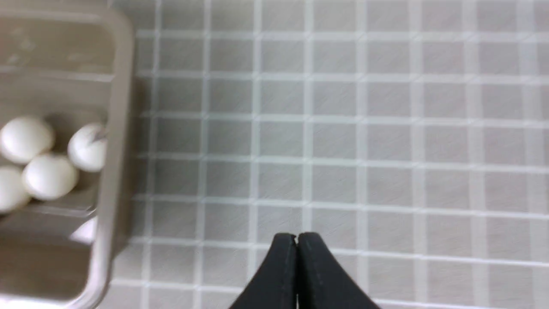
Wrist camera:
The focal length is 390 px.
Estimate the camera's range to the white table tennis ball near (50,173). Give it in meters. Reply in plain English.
From the viewpoint of this photo, the white table tennis ball near (50,173) is 0.325m away.
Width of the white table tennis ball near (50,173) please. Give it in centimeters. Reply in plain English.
The real-world width of the white table tennis ball near (50,173) is close to 4.2cm.
